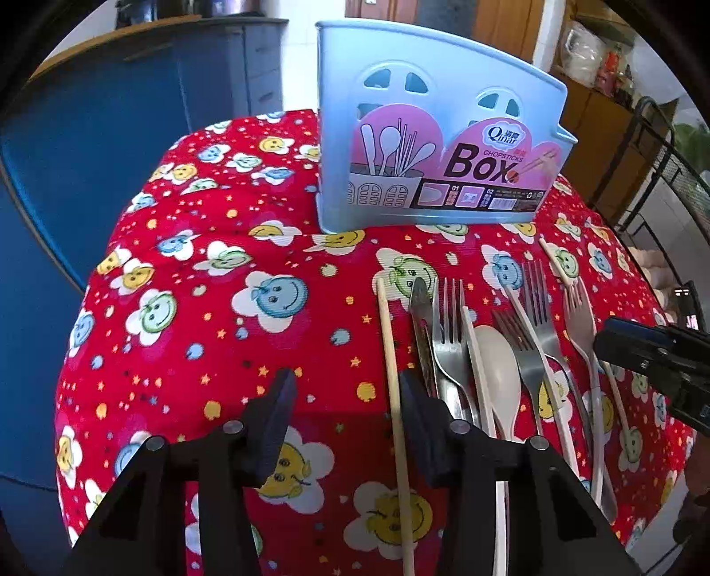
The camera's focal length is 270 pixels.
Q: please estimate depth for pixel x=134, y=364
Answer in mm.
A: It's about 114 millimetres away.
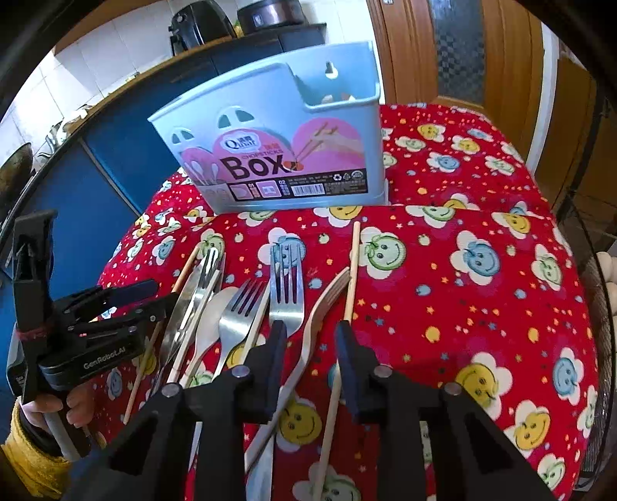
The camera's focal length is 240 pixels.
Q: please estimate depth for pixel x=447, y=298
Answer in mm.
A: It's about 132 millimetres away.
